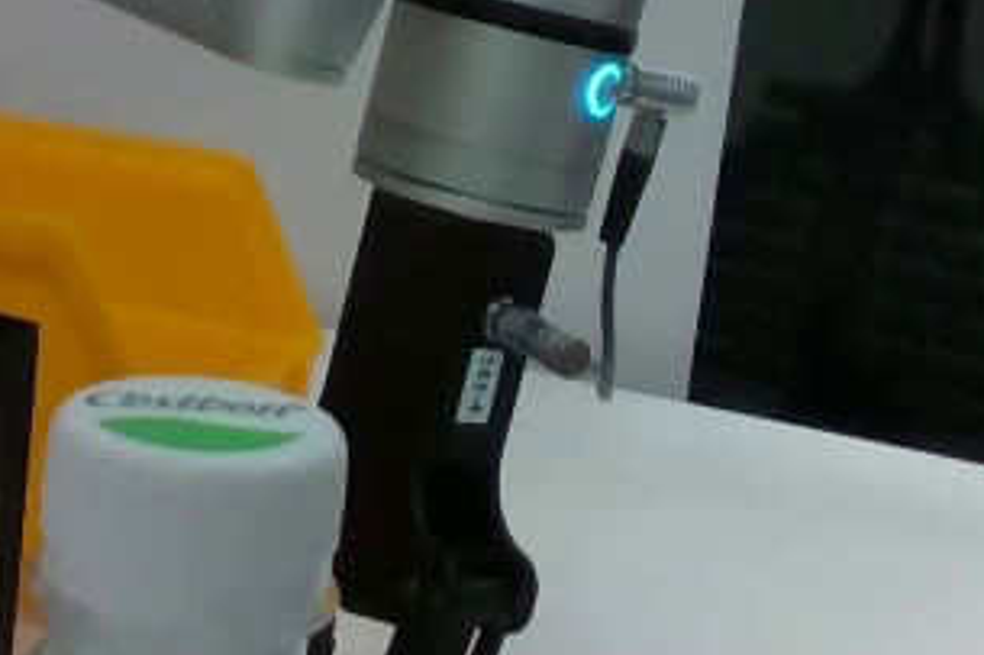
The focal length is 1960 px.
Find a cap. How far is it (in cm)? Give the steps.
Pixel: (191, 485)
Opposite edges: (47, 494), (340, 516)
Span in pixels = sqrt((340 - 47)**2 + (516 - 494)**2) = 294 px
Physical span ~ 3.0 cm
Distance = focal length * physical span / span in pixels = 1960 * 3.0 / 294 = 20.0 cm
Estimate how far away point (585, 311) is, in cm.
92.4
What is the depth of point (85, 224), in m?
0.686
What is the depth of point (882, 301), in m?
1.758
